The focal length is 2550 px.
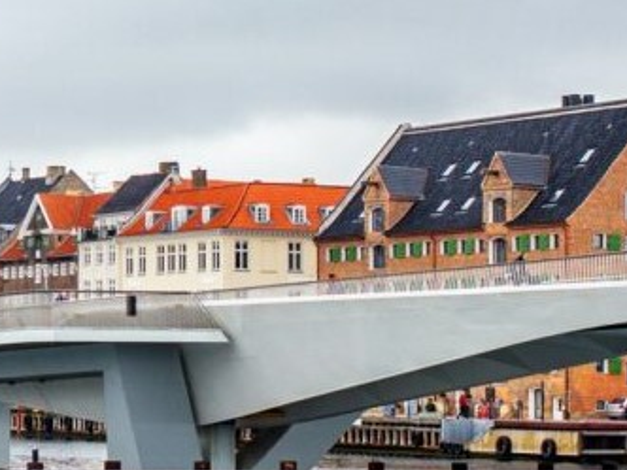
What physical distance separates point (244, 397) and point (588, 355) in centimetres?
1001

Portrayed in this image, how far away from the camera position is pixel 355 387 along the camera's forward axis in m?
70.1

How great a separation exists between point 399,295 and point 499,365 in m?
3.40

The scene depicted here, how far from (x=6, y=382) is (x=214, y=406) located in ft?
26.2

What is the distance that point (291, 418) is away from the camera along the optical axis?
7320 centimetres

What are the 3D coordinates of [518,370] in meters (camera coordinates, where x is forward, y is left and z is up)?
(68.45, -5.51, -3.66)

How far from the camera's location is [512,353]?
6696 centimetres

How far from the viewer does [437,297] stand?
66.4 meters

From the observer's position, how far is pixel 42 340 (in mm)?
69648

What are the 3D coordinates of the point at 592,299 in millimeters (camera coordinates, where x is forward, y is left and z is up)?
(62072, -6807, -1573)

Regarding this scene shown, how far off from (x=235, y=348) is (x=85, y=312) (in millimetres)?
4488

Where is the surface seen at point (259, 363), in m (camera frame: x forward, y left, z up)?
(70.96, 1.49, -3.57)

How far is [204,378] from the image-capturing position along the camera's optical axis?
72855 millimetres

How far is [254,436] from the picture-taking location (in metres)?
76.4

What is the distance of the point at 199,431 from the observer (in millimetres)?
73578

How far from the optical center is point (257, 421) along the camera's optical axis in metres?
73.5
